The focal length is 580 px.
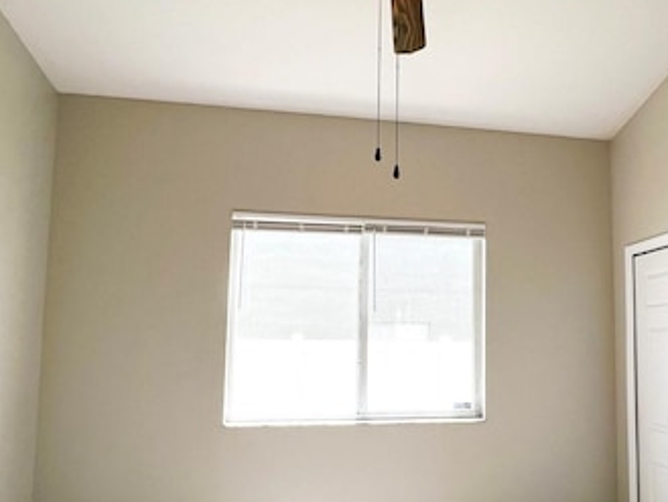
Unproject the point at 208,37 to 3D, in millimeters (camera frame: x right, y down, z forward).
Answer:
(-531, -937, 2799)

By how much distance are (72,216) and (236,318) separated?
940 mm

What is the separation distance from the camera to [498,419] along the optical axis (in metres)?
3.06

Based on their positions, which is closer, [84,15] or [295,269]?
[84,15]

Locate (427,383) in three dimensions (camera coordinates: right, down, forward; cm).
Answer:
(54, 75, 315)

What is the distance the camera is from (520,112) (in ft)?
10.4

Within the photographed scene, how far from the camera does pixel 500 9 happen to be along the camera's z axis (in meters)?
2.51

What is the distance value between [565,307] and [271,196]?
178 cm

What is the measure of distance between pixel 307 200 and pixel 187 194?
0.61 m

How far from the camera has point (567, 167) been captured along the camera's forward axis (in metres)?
3.34

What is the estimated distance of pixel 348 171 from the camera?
3252 mm

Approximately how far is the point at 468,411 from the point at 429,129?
1.62 metres

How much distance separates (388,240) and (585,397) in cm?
146

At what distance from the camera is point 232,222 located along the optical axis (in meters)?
3.18

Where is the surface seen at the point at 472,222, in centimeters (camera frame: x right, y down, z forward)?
(81, -16, 325)

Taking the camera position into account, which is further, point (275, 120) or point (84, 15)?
point (275, 120)

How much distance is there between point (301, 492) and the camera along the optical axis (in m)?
2.95

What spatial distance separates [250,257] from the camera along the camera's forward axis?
10.6ft

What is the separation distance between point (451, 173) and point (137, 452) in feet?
7.25

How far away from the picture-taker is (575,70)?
2.83 m
